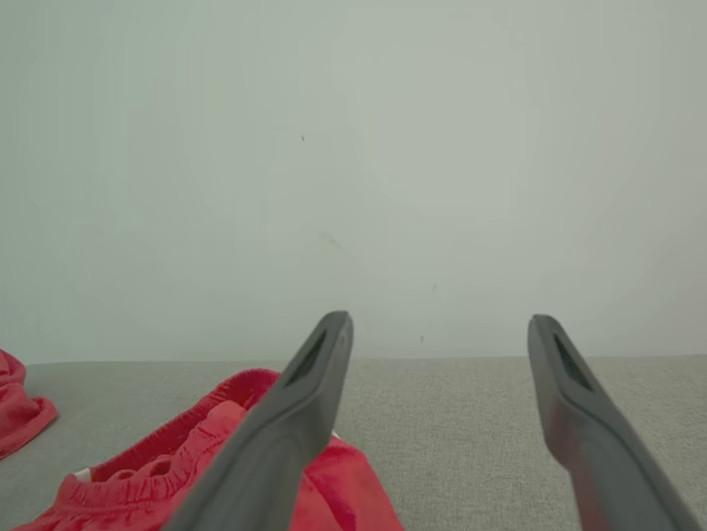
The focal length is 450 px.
<question>between point <169, 476> and point <467, 90> which is further from camera</question>
<answer>Point <467, 90></answer>
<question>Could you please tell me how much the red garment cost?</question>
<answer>I'm afraid the photo can't tell me its price.</answer>
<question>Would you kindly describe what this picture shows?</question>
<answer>Two grey gripper fingers reach over a speckled grey surface with a red garment at the lower left, more red fabric at the left edge, and a plain pale wall behind.</answer>
<question>How far does the camera sit from the garment @ <107, 519>? Give it in inches.</question>
<answer>9.1 in</answer>
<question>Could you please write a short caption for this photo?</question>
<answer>Grey gripper fingers beside red fabric on a grey surface.</answer>
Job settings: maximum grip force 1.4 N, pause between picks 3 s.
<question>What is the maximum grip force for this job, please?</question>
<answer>1.4 N</answer>
